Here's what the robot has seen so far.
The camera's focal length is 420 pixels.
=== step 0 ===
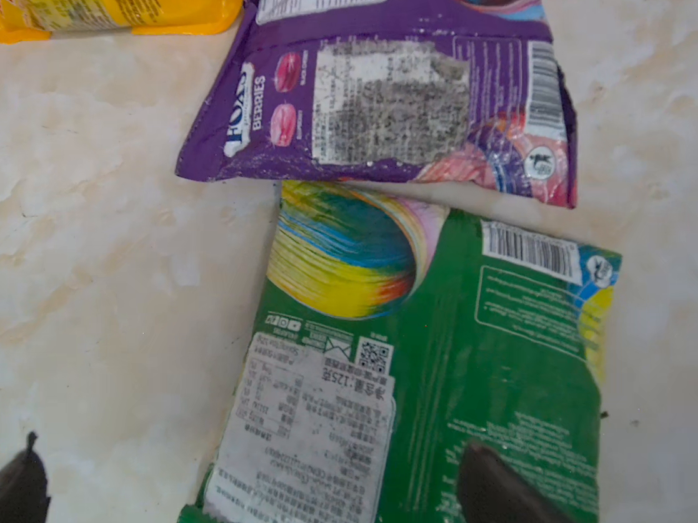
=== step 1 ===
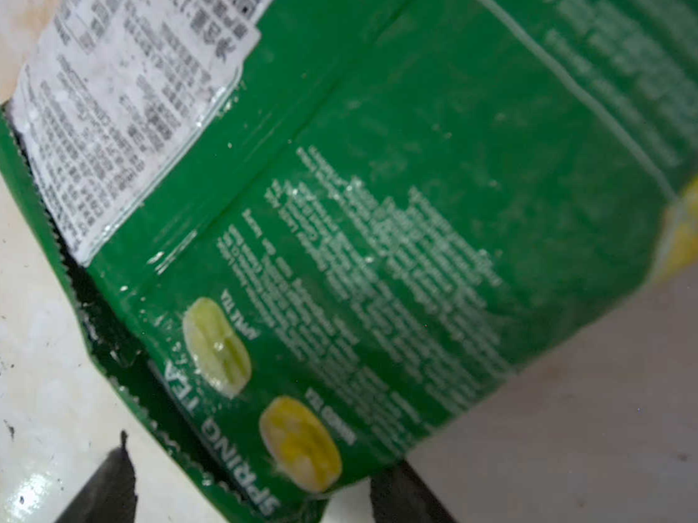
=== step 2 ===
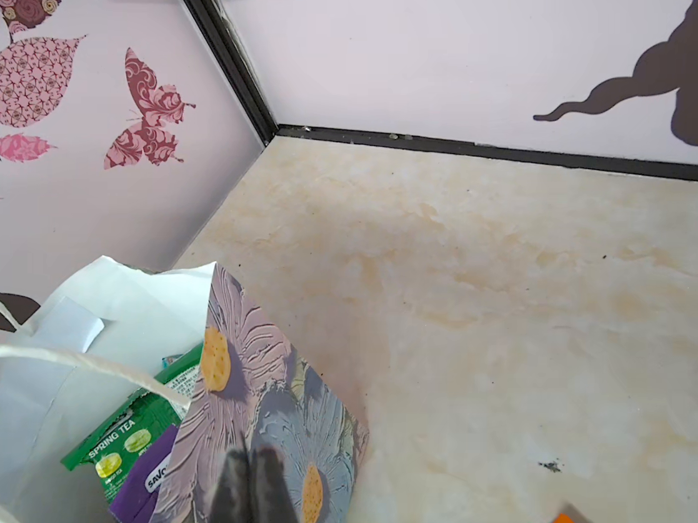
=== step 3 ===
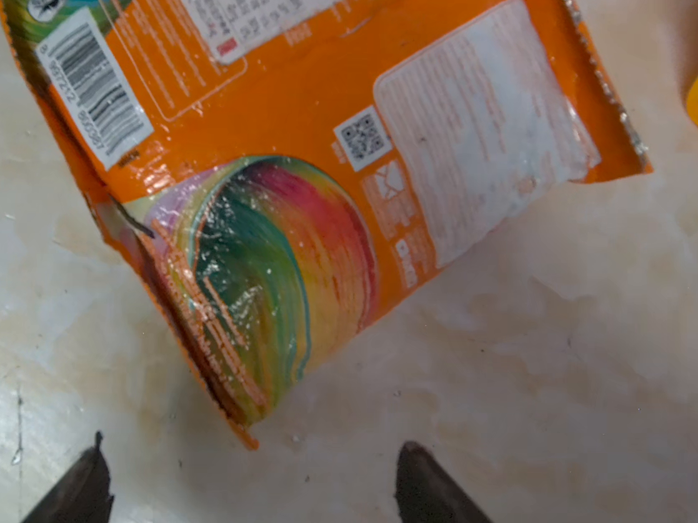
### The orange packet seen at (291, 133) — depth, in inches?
3.8 inches

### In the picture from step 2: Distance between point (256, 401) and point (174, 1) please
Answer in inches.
24.9 inches

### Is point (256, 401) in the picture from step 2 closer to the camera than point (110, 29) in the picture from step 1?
no

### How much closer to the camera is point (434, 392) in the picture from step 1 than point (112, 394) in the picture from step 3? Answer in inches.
1.5 inches

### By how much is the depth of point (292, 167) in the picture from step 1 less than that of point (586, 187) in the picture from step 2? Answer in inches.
17.2 inches

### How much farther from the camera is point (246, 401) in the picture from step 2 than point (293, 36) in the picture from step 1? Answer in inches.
5.9 inches

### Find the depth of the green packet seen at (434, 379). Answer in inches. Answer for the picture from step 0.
6.3 inches

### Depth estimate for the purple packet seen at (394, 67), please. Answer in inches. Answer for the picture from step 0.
6.8 inches

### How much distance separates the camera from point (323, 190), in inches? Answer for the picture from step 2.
25.2 inches

